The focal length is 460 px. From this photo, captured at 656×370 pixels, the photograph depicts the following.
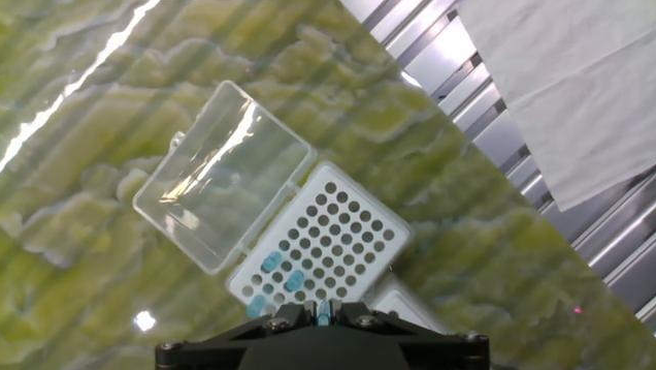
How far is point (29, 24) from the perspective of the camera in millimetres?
385

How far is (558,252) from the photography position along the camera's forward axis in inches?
14.71

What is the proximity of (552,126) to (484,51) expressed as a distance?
0.262 ft

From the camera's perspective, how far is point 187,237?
389mm

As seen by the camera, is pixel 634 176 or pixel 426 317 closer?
pixel 426 317

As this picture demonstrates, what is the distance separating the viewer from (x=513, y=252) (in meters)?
0.376

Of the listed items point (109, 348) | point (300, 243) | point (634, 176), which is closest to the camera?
point (300, 243)

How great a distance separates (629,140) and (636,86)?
42 mm

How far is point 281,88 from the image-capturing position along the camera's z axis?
0.376 metres

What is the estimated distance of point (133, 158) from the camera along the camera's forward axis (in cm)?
38.8

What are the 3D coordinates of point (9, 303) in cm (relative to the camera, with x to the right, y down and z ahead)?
(-27.3, 10.1, 40.3)

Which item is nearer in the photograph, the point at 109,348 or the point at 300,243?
the point at 300,243

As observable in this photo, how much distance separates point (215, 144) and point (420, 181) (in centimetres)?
17.0

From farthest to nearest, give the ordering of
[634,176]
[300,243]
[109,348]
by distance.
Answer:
[109,348], [634,176], [300,243]

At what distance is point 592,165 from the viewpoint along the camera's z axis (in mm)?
368

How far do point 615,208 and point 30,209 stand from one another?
1.573 ft

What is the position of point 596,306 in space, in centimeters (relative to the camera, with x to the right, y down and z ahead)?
(21.6, 9.7, 37.5)

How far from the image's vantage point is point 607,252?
37.4cm

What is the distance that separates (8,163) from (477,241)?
39.4 centimetres

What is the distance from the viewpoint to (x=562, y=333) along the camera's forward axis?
378 millimetres

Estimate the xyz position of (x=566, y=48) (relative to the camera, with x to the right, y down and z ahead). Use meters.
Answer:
(0.185, -0.106, 0.362)

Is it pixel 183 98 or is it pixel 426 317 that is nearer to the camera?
pixel 426 317

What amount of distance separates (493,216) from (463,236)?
2.8 cm
